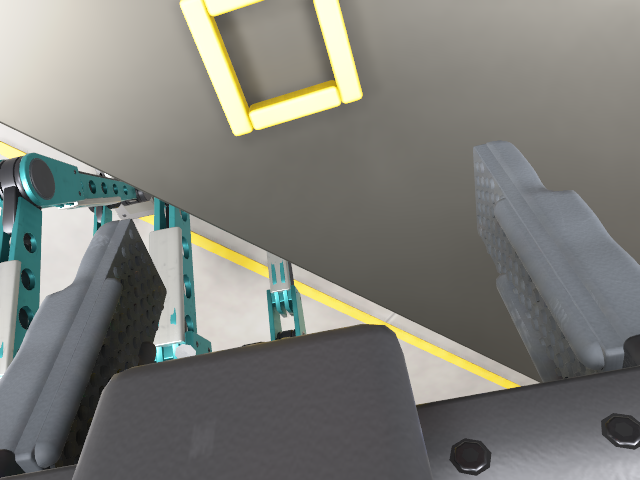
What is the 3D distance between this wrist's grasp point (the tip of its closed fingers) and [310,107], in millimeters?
82

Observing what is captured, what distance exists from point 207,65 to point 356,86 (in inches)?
2.31

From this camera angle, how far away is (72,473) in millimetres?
75

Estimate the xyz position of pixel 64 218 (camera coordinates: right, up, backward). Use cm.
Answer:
(-58.0, 4.9, -125.5)

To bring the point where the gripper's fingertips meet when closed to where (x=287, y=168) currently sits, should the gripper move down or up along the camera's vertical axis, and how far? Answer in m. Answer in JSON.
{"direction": "up", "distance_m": 0.028}

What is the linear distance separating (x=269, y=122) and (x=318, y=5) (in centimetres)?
4.9

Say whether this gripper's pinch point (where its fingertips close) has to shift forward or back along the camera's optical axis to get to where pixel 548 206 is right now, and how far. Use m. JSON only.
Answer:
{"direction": "back", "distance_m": 0.042}

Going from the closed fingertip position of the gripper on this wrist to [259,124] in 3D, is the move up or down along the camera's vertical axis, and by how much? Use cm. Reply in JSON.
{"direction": "up", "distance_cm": 4.3}

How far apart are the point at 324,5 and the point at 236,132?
0.200 ft

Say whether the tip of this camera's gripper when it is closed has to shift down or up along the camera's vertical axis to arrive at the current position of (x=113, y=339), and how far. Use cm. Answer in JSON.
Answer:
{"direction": "down", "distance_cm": 2.8}

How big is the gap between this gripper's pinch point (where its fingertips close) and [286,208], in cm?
10.6

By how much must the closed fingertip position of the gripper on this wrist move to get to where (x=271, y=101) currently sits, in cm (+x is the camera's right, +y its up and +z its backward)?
(-1.7, 5.2, -6.9)

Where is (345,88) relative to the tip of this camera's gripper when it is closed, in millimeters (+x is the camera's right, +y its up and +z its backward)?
(13, 56, -62)

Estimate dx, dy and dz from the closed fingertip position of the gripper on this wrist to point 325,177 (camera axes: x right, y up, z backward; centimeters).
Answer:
(0.6, 2.4, -9.6)

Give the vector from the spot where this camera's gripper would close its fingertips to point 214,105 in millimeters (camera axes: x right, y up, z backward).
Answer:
(-41, 52, -74)

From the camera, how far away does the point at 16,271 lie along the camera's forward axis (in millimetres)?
658

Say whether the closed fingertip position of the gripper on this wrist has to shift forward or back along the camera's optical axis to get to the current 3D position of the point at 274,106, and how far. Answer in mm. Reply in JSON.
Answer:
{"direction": "forward", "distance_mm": 66}

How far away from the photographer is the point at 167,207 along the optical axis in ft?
2.22

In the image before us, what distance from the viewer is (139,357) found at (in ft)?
0.46

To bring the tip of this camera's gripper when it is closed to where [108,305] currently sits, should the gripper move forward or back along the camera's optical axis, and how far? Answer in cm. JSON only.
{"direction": "back", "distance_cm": 3.3}
